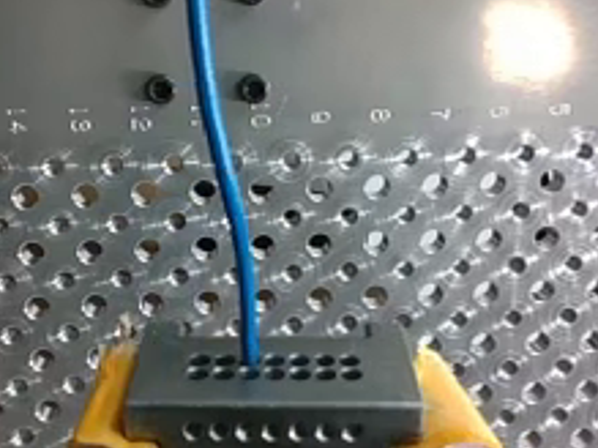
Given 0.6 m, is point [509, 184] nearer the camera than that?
yes
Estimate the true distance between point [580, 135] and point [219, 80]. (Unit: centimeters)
12.4 cm
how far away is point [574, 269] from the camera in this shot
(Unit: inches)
11.8 in
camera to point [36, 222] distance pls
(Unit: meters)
0.277 m
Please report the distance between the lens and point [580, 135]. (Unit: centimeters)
28.6 cm
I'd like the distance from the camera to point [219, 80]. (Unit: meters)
0.271 m
